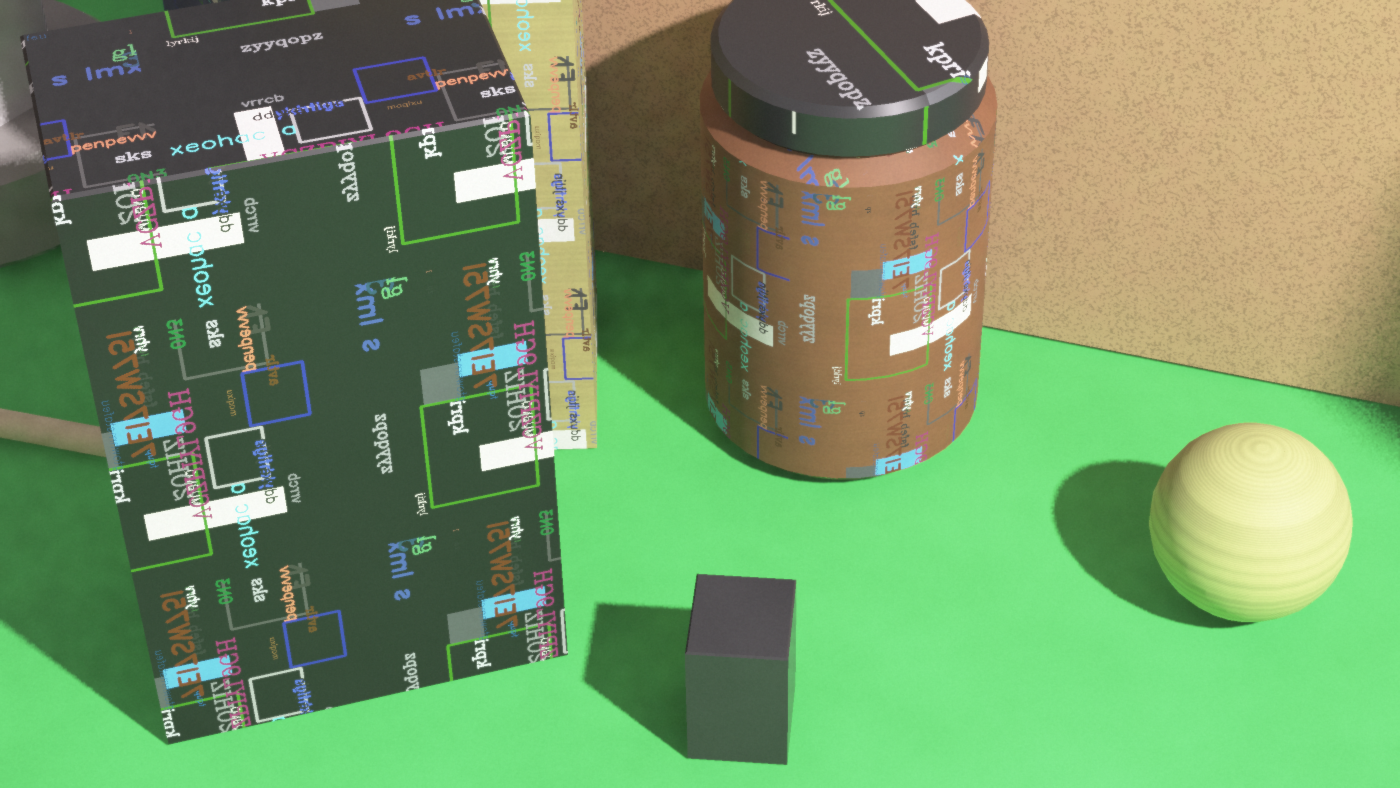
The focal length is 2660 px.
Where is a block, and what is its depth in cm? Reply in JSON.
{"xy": [741, 668], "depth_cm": 61.1}
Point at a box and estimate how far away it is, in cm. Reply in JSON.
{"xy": [310, 344], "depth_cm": 57.6}
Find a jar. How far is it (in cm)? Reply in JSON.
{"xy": [845, 229], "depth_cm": 64.7}
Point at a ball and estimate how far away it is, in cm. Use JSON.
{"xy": [1250, 522], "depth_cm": 63.3}
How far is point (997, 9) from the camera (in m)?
0.69
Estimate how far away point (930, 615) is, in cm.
66.9
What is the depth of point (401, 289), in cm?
57.3
